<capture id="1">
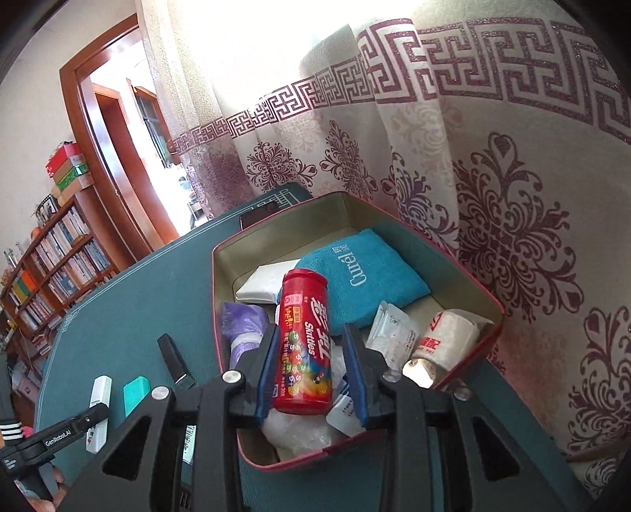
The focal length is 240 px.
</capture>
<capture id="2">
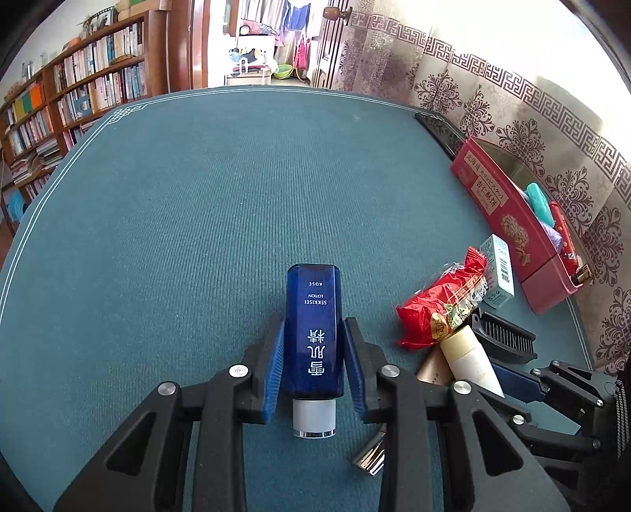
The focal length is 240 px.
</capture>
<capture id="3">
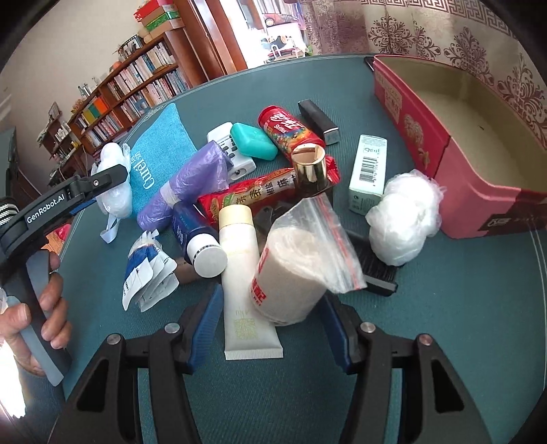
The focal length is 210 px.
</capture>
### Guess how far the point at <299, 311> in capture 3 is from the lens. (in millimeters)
About 97 millimetres from the camera.

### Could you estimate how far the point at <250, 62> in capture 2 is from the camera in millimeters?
It's 2059 millimetres away.

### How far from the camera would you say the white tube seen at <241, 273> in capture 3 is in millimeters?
About 120 millimetres.

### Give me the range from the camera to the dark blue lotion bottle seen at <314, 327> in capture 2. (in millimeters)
It's roughly 111 millimetres from the lens.

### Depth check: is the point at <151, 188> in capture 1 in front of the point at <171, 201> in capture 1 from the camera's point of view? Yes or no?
Yes

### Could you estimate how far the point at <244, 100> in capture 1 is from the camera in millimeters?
It's 378 millimetres away.

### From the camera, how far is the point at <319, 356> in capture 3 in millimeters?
Around 105 millimetres.

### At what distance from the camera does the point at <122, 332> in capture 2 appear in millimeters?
It's 116 millimetres away.

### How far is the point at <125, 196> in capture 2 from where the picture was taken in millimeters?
Close to 178 millimetres.

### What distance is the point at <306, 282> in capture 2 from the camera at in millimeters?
Somewhere near 120 millimetres.

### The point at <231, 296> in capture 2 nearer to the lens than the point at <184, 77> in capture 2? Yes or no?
Yes

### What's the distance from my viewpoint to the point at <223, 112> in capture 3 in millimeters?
Around 313 millimetres.

